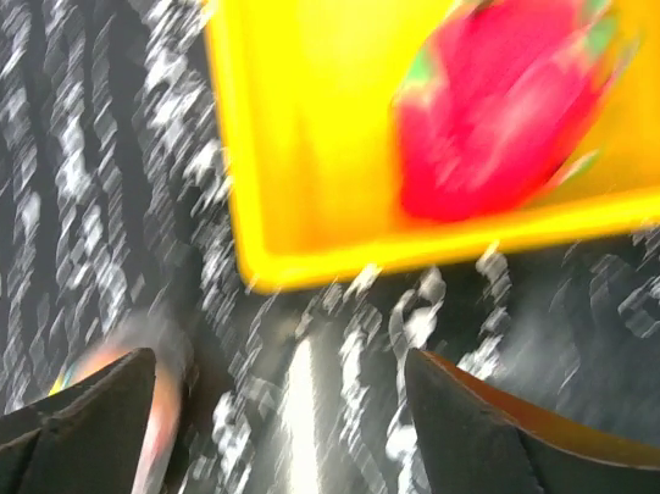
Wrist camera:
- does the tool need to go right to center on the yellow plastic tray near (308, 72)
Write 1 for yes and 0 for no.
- 1
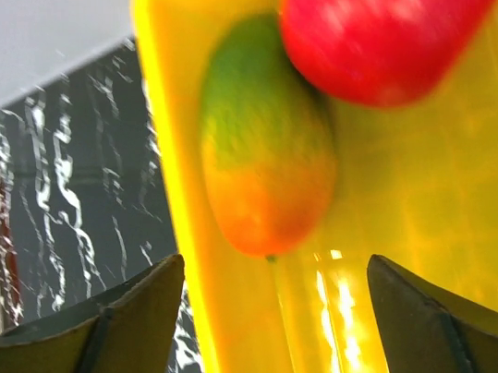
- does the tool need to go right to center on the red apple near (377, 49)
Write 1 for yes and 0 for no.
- 1
